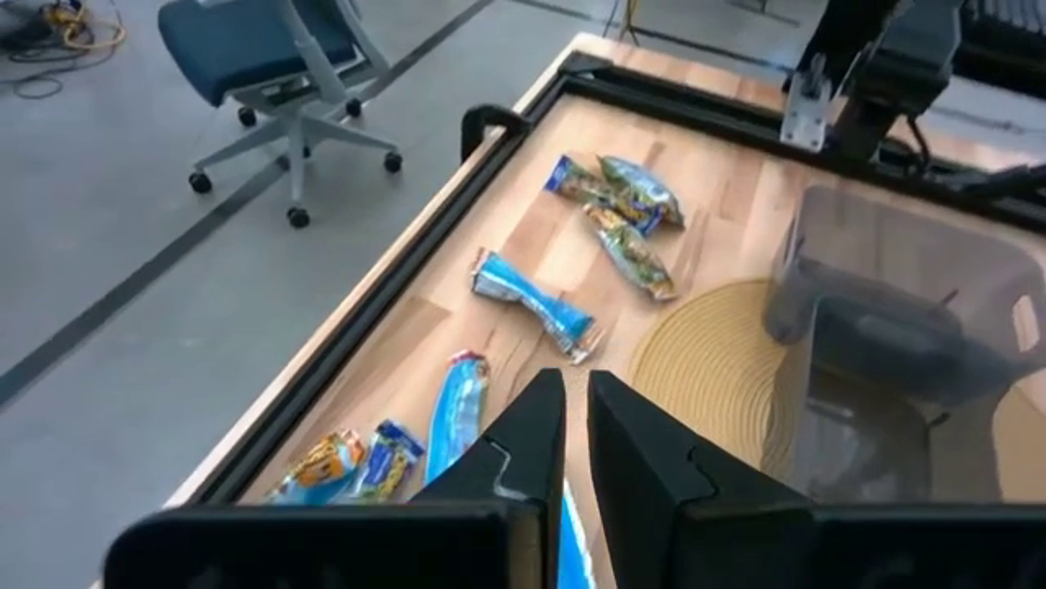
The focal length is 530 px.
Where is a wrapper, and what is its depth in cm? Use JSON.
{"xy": [499, 283], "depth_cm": 46.2}
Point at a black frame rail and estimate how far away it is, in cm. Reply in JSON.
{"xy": [590, 79], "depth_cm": 70.8}
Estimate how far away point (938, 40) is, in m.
0.517
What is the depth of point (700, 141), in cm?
66.2
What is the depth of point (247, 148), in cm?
175.7
